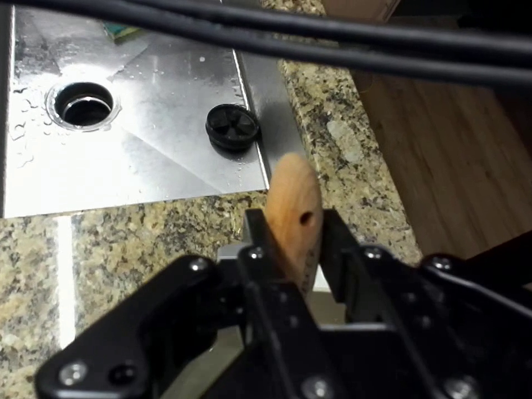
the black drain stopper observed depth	65 centimeters
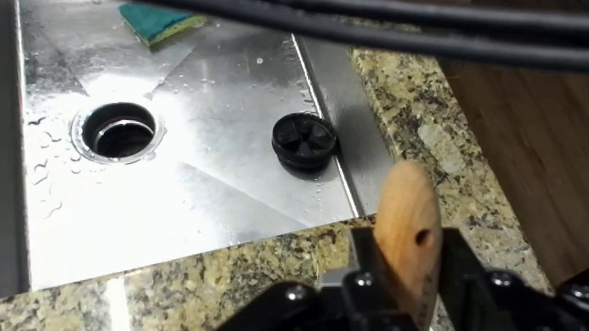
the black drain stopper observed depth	62 centimeters
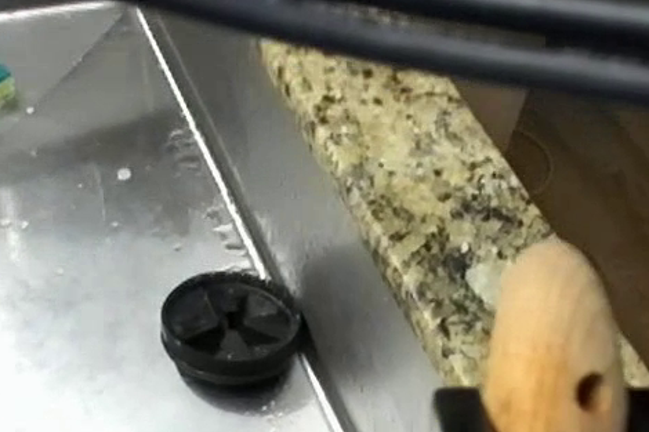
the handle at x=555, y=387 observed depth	15 centimeters
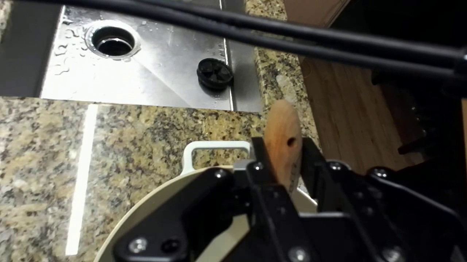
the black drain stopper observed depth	62 centimeters
